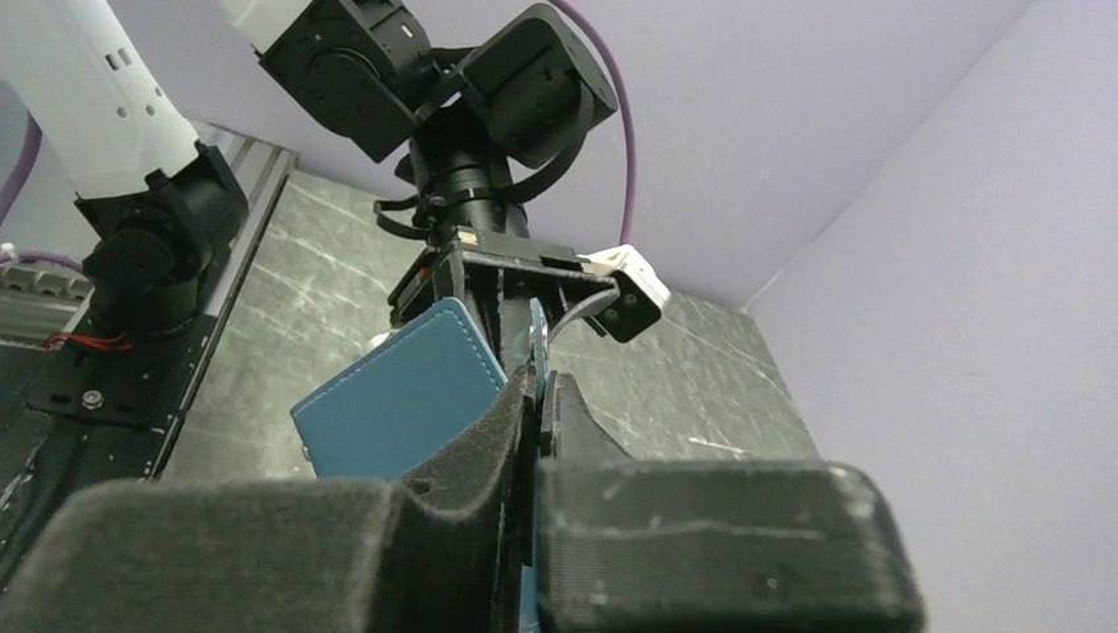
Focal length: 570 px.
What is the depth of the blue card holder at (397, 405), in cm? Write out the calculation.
Physical size ~ 6.9 cm
Opposite edges: (314, 465), (485, 341)
Size in the image = sqrt((485 - 314)**2 + (465 - 341)**2) = 211 px
Depth = focal length * physical size / size in the image = 570 * 6.9 / 211 = 18.6 cm
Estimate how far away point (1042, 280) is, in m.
0.578
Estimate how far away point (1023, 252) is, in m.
0.603
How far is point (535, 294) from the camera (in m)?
0.282
